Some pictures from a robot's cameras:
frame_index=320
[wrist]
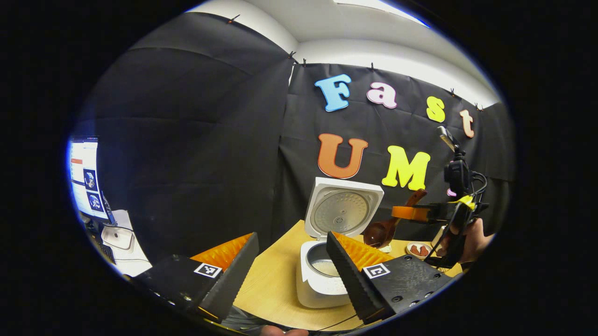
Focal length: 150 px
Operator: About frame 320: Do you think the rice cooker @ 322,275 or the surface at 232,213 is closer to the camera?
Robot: the rice cooker @ 322,275
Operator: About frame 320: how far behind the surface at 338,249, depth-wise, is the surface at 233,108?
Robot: 54.1 cm
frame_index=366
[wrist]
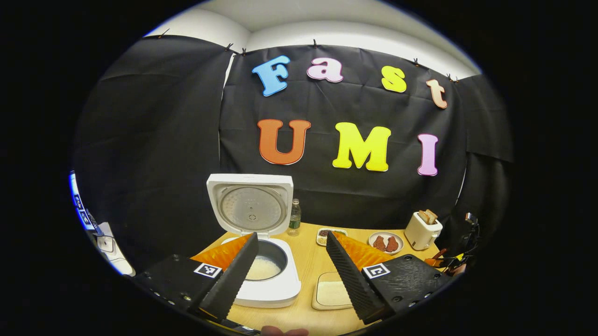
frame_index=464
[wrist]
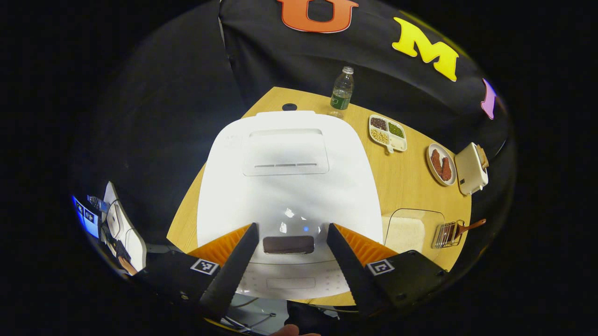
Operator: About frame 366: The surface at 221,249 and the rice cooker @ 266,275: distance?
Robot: 37.9 cm
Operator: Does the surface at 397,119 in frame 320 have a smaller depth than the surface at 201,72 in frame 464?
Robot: no
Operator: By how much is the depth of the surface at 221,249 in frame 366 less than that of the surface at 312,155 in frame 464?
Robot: 8.5 cm
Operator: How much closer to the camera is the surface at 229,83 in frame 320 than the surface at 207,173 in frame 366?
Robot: 23.2 cm
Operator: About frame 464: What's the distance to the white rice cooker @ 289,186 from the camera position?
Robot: 16.2 cm
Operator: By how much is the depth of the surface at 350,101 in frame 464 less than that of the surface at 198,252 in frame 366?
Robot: 10.1 cm
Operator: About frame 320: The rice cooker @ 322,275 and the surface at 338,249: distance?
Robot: 26.8 cm
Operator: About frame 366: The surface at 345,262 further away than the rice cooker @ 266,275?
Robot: no
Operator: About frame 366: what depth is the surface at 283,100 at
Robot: 80.8 cm
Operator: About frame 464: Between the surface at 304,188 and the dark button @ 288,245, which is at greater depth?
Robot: the surface at 304,188
